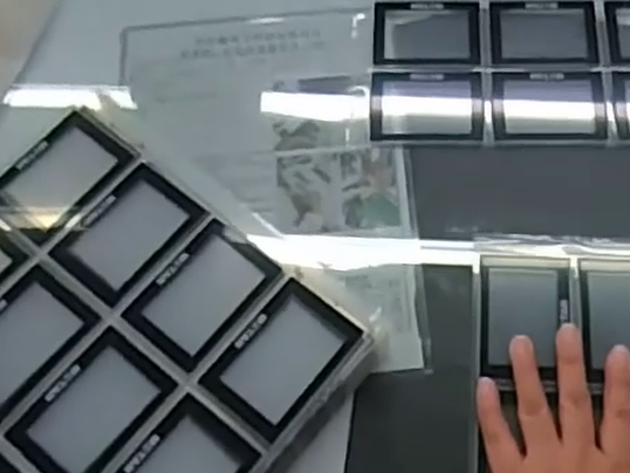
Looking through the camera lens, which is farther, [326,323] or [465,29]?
[465,29]

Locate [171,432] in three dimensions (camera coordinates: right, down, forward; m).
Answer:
(-0.082, 0.114, 0.532)

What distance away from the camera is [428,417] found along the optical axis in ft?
1.861

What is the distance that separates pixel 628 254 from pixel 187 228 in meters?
0.300

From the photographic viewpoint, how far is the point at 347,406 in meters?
0.577

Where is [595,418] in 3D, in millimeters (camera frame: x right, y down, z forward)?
(177, 115, 537)

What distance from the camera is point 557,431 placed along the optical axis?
529 mm

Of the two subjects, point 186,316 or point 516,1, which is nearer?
point 186,316

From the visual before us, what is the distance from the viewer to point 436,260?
1.982 feet

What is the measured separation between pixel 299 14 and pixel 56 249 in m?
0.266

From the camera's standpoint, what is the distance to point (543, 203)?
2.101ft

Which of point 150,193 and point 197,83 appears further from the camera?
point 197,83

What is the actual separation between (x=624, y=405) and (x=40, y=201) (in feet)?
1.322

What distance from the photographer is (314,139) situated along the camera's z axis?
2.156 feet

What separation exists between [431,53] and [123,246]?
27.5cm

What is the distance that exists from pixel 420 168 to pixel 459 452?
20.9cm

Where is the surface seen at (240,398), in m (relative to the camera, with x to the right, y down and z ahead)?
(-0.043, 0.097, 0.538)

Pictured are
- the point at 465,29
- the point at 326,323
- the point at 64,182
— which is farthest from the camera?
the point at 465,29

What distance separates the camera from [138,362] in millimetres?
549

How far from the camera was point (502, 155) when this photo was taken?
640 millimetres

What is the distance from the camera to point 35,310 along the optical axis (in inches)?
22.48

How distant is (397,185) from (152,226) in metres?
0.175

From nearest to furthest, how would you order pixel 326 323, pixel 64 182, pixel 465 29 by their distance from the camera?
pixel 326 323, pixel 64 182, pixel 465 29
